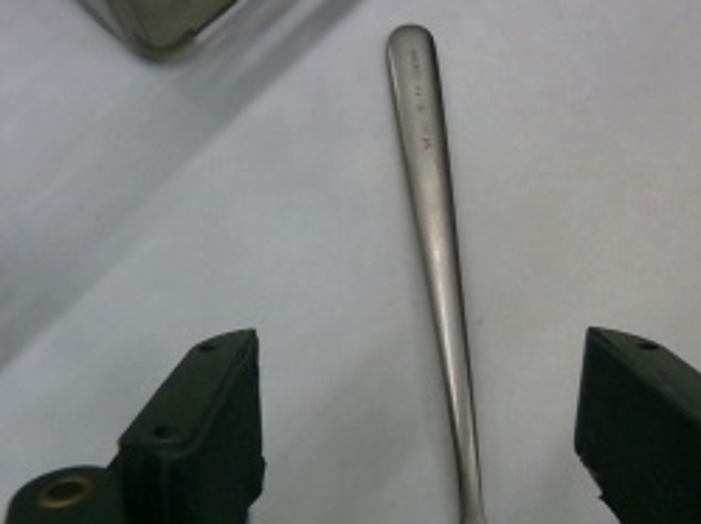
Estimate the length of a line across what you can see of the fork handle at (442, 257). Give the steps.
Real size ≈ 12.6 cm
Edge pixels: (407, 26), (481, 507)
Size in the image = √((481 - 407)² + (507 - 26)²) = 487 px
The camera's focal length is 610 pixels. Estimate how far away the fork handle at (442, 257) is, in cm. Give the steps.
Depth = focal length · real size / size in the image = 610 · 12.6 / 487 = 15.8 cm
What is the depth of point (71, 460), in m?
0.140
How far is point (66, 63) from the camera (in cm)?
16.1
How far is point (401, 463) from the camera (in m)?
0.142
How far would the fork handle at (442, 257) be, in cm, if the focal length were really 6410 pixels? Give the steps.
Depth = focal length · real size / size in the image = 6410 · 12.6 / 487 = 165.8 cm
